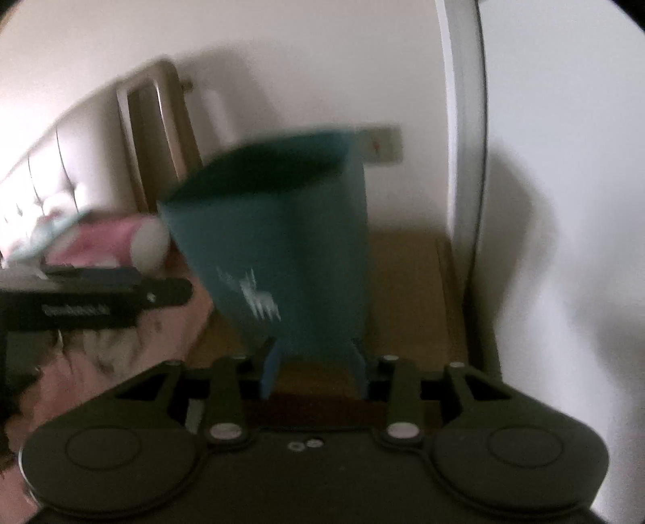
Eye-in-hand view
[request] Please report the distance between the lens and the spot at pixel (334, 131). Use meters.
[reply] 0.389 meters.
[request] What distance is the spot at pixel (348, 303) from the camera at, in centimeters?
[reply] 35.8 centimeters.
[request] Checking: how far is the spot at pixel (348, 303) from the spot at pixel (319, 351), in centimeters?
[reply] 8.7 centimeters.
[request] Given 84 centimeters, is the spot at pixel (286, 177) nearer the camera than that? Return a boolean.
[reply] True
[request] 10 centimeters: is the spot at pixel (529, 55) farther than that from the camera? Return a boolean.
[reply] True
